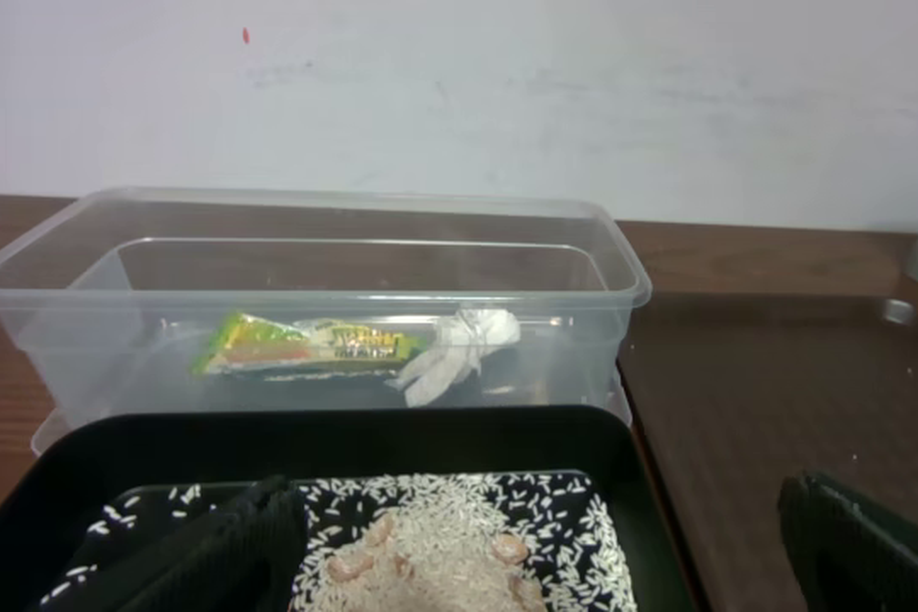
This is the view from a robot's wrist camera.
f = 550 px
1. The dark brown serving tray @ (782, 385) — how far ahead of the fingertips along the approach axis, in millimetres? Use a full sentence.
Along the tool axis, the dark brown serving tray @ (782, 385) sits beyond the tool tip by 253 mm.
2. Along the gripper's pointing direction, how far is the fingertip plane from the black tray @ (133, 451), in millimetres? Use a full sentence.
The remaining forward travel before the fingers are even with the black tray @ (133, 451) is 133 mm.
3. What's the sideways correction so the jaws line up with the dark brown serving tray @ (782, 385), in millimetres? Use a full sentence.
The side-to-side move that centers the gripper on the dark brown serving tray @ (782, 385) is 170 mm to the right.
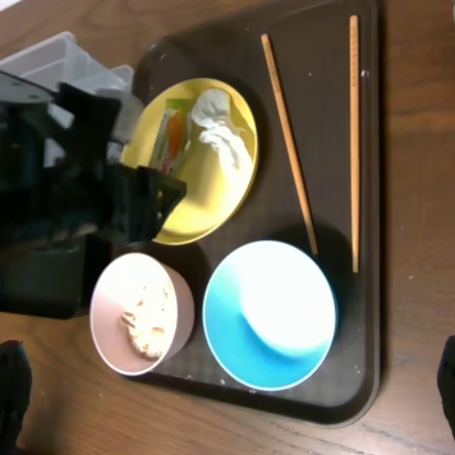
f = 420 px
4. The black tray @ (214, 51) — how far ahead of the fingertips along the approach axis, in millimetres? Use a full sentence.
Along the tool axis, the black tray sits beyond the tool tip by 437 mm.
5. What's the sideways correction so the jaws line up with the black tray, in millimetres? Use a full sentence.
The side-to-side move that centers the gripper on the black tray is 17 mm to the left.
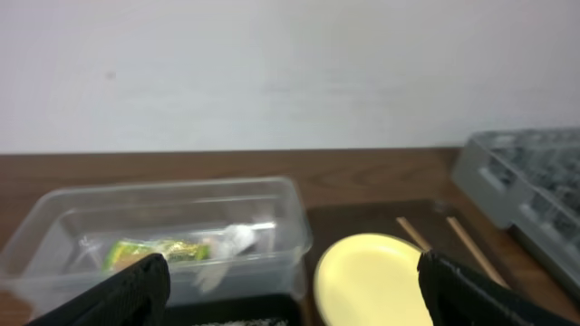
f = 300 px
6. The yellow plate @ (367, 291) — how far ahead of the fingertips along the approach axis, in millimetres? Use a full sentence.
Along the tool axis, the yellow plate sits beyond the tool tip by 208 mm.
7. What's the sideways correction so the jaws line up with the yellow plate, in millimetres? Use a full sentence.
The side-to-side move that centers the gripper on the yellow plate is 101 mm to the right.
